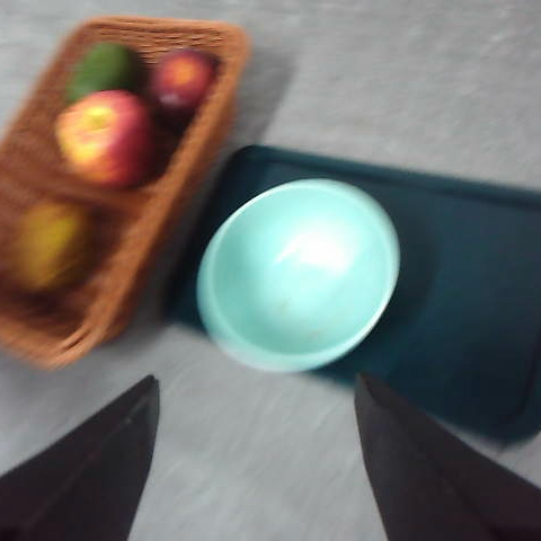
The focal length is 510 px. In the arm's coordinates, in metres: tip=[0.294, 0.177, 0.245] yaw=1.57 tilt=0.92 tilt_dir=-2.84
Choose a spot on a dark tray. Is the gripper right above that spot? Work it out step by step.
Dark tray: pixel (467, 340)
Spot straight below the gripper: (386, 483)
Gap right in the image: about 0.059 m
Gap up in the image: about 0.080 m
Image right, in the arm's axes = (cos(yaw), sin(yaw)) = (cos(1.57), sin(1.57)) = (0.001, 1.000)
Image up, in the arm's axes = (-sin(yaw), cos(yaw)) = (-1.000, 0.001)
Move = gap right * image right + gap up * image up = 0.059 * (0.001, 1.000) + 0.080 * (-1.000, 0.001) = (-0.080, 0.059) m
Target = tip + move = (0.294, 0.177) + (-0.080, 0.059) = (0.214, 0.236) m
Length of the move = sqrt((-0.080)^2 + 0.059^2) = 0.099 m
Lined up (within 0.02 m)? 0.099 >= 0.02, so no
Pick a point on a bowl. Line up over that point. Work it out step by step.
Bowl: pixel (299, 267)
Spot straight below the gripper: (386, 483)
Gap right in the image: about -0.043 m
Gap up in the image: about 0.144 m
Image right, in the arm's axes = (cos(yaw), sin(yaw)) = (cos(1.57), sin(1.57)) = (0.001, 1.000)
Image up, in the arm's axes = (-sin(yaw), cos(yaw)) = (-1.000, 0.001)
Move = gap right * image right + gap up * image up = -0.043 * (0.001, 1.000) + 0.144 * (-1.000, 0.001) = (-0.144, -0.043) m
Target = tip + move = (0.294, 0.177) + (-0.144, -0.043) = (0.150, 0.134) m
Length of the move = sqrt((-0.144)^2 + (-0.043)^2) = 0.150 m
Lined up before moving (within 0.02 m)? 0.150 >= 0.02, so no
